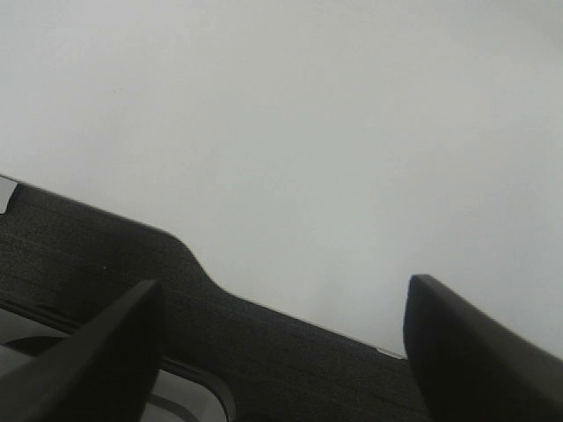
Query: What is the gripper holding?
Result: Nothing that can be seen
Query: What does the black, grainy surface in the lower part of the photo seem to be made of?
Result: Dark wood or a wood-look material
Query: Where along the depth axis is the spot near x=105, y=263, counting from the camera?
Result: Estimated at 1137 millimetres.
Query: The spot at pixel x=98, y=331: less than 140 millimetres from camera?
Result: Yes
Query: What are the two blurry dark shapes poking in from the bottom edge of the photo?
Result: Probably the gripper's fingers
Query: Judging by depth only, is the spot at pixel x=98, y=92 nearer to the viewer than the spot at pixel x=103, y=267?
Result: Yes
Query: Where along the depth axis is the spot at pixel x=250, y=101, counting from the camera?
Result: It's 331 millimetres away.
